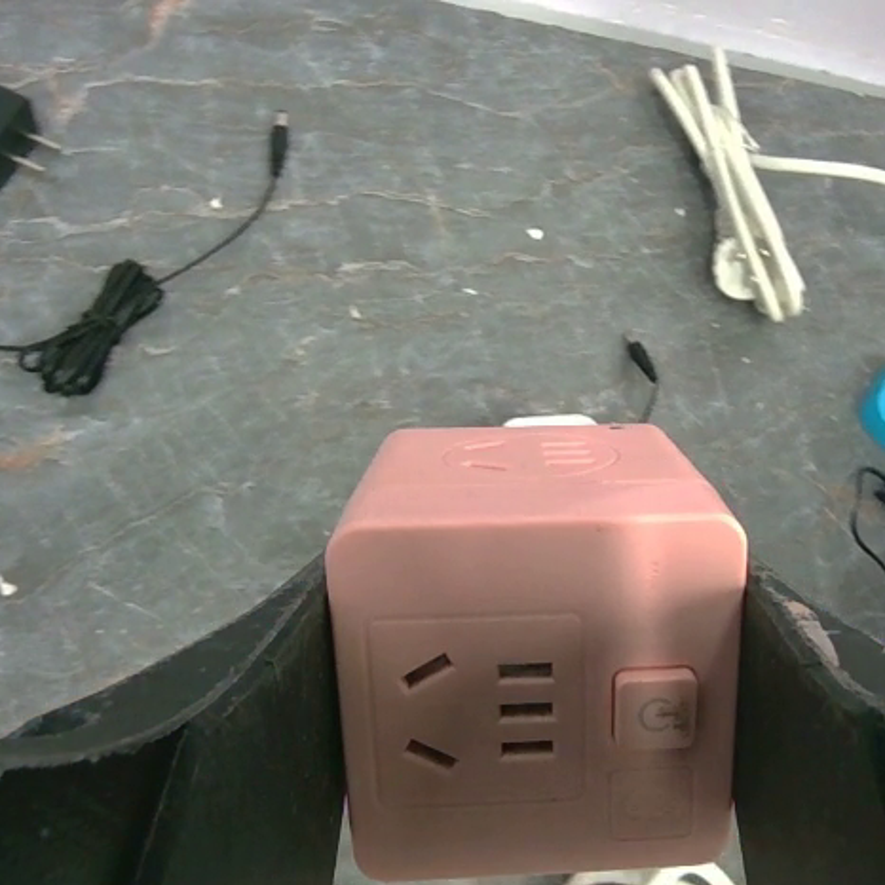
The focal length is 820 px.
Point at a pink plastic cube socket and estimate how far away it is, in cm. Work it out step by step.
Pixel: (536, 551)
Opposite edges: (337, 656), (738, 645)
Span in the image = sqrt((738 - 337)**2 + (656 - 645)**2) = 401 px
True span ~ 5.7 cm
Distance = focal length * true span / span in the image = 820 * 5.7 / 401 = 11.7 cm
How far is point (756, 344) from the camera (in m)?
0.47
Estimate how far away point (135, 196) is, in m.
0.36
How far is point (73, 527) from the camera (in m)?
0.31
